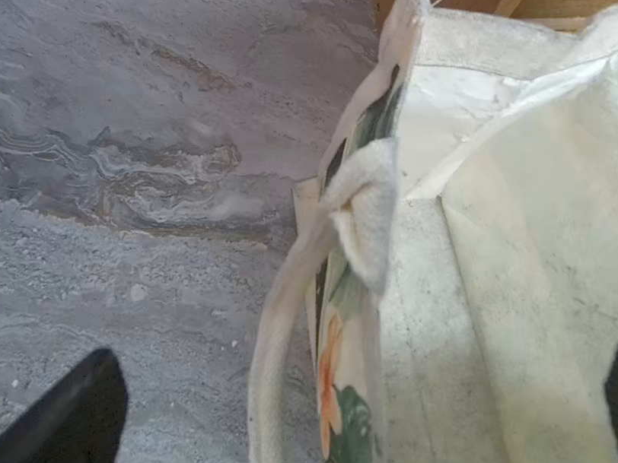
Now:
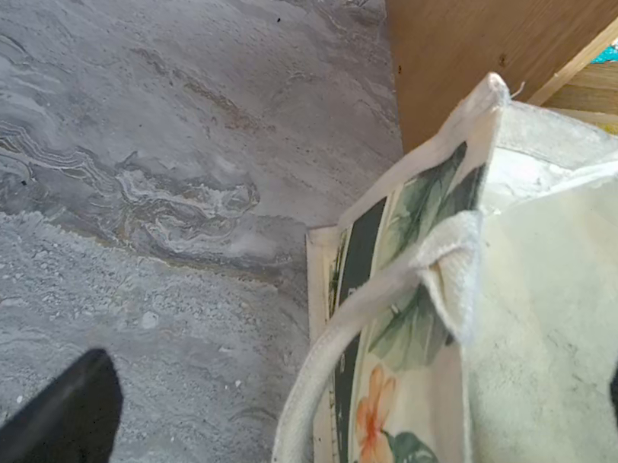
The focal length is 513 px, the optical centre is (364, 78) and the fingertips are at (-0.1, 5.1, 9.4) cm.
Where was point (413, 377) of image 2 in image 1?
[352, 327]
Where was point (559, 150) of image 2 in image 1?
[507, 60]
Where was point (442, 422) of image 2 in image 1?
[370, 374]
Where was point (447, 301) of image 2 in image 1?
[359, 243]
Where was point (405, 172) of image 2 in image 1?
[357, 109]
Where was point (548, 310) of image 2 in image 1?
[544, 235]
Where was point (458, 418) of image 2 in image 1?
[377, 369]
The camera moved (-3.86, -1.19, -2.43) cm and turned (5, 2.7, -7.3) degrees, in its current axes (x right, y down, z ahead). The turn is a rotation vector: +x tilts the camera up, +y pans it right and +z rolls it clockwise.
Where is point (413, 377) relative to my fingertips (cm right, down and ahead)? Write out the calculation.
In image 1: (352, 327)
Lens distortion: small
With the camera's turn undone = (352, 327) rotated by (-5, -2.7, 7.3) degrees = (290, 381)
Disparity in x = 290 - 413 = -123 px
Pixels from centre = 290 - 364 = -74 px
Depth = (focal length * move right - pixels from centre * move ahead) / disparity = (513 * (-3.86) - (-74) * (-2.43)) / (-123) = (-1980.18 - 179.82) / (-123) = -2160 / (-123) = 17.6 cm
Right of the camera: about 1.7 cm
Down from the camera: about 9.6 cm
Offset = (right, down, depth) - fingertips = (1.7, 9.6, 17.6) - (-0.1, 5.1, 9.4) = (1.8, 4.5, 8.2) cm
Between the fingers? no
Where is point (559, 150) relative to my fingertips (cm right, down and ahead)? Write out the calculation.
In image 1: (507, 60)
Lens distortion: small
With the camera's turn undone = (507, 60) rotated by (-5, -2.7, 7.3) degrees = (480, 121)
Disparity in x = 480 - 559 = -79 px
Pixels from centre = 480 - 364 = 116 px
Depth = (focal length * move right - pixels from centre * move ahead) / disparity = (513 * (-3.86) - 116 * (-2.43)) / (-79) = (-1980.18 - (-281.88)) / (-79) = -1698.3 / (-79) = 21.5 cm
Right of the camera = (x - centre x) * depth / focal length = (559 - 364) * 21.5 / 513 = 8.2 cm
Down from the camera = (y - centre y) * depth / focal length = (150 - 78) * 21.5 / 513 = 3.0 cm
Offset = (right, down, depth) - fingertips = (8.2, 3.0, 21.5) - (-0.1, 5.1, 9.4) = (8.3, -2.1, 12.1) cm
Between the fingers? no
